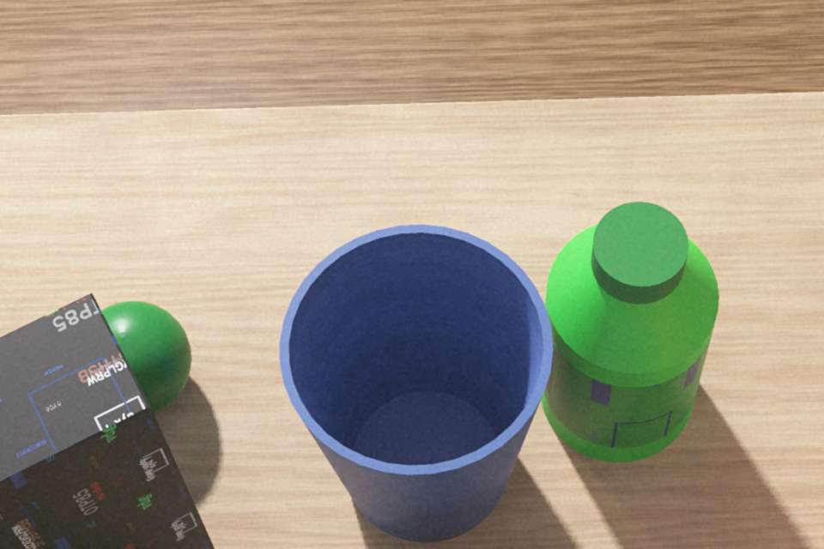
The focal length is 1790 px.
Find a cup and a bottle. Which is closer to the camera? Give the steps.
Cup: pixel (418, 373), depth ≈ 65.7 cm
Bottle: pixel (627, 333), depth ≈ 57.5 cm
Compare the depths: 57.5 < 65.7
Answer: bottle
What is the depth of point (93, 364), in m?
0.50
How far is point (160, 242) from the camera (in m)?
0.70
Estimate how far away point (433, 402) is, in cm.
66.6
